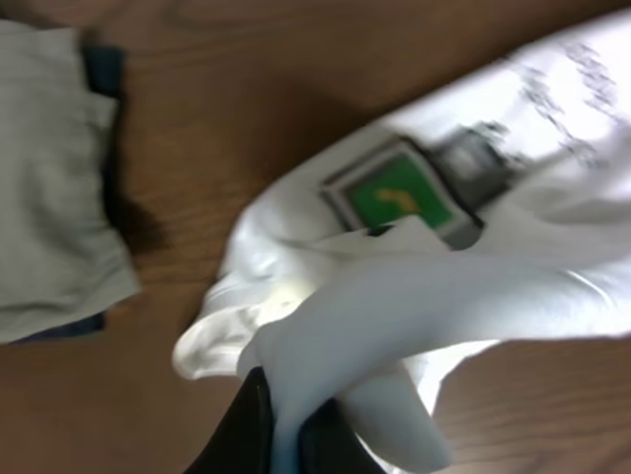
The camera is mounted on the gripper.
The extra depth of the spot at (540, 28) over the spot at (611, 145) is 5.7 centimetres.
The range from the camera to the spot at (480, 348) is 32.0 centimetres.
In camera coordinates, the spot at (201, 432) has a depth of 32.7 centimetres.
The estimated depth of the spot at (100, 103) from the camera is 32.8 centimetres.
